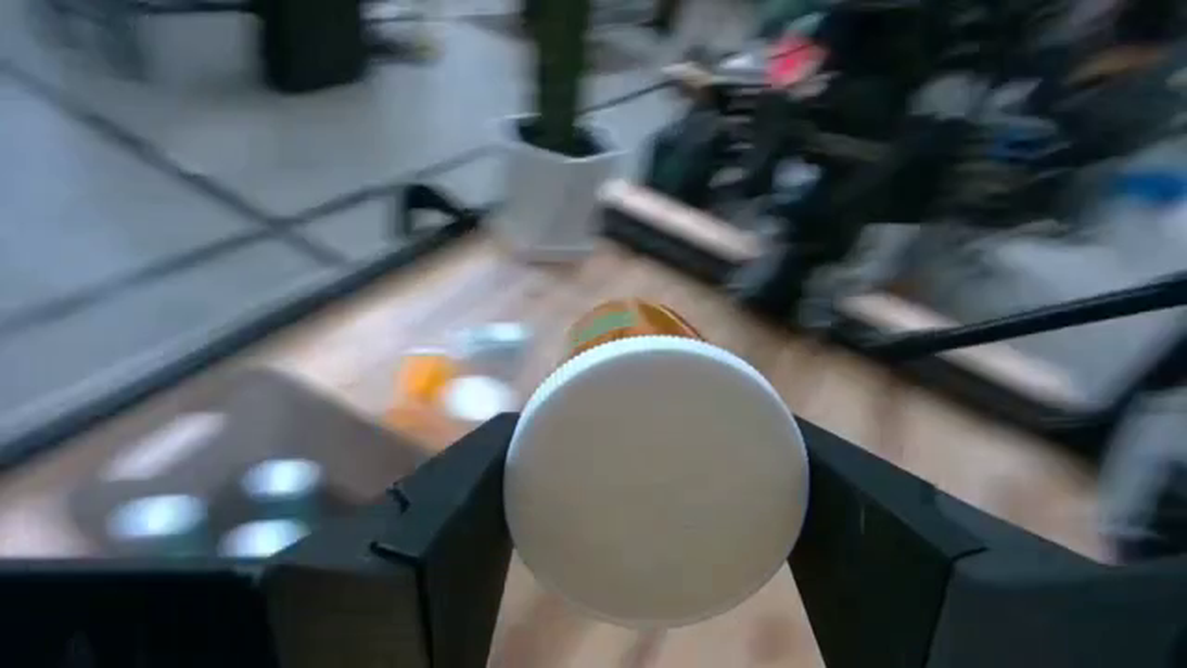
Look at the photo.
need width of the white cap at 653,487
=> 1.7 in or so.
